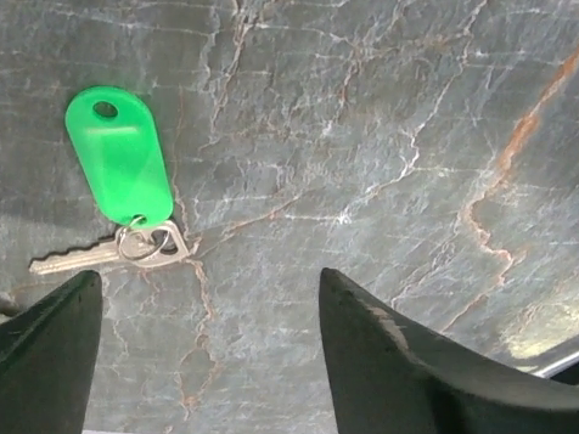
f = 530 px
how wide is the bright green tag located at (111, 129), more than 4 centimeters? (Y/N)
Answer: N
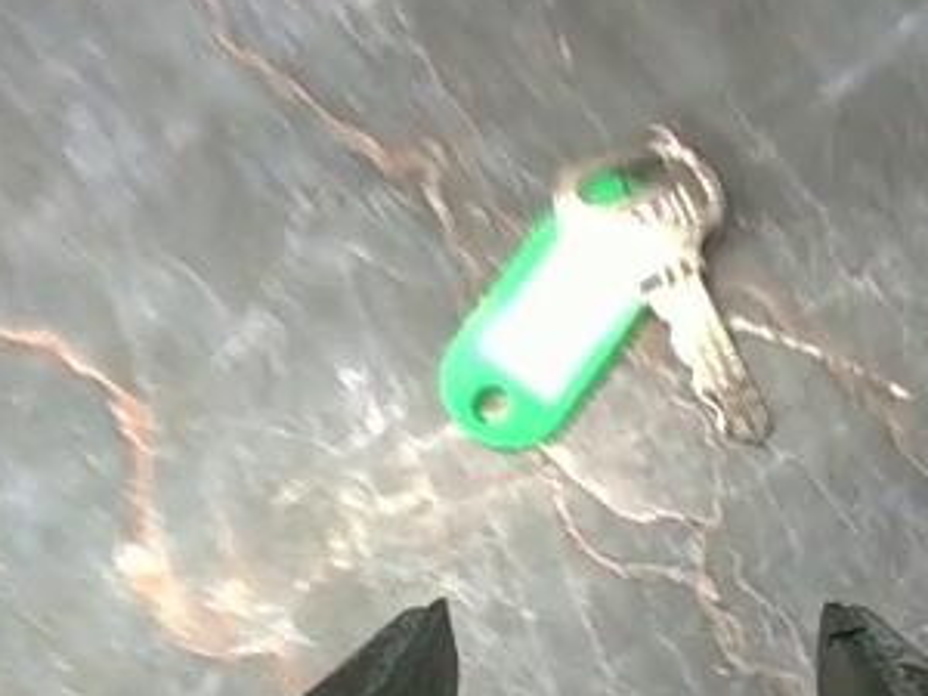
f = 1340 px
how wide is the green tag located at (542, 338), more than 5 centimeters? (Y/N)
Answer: N
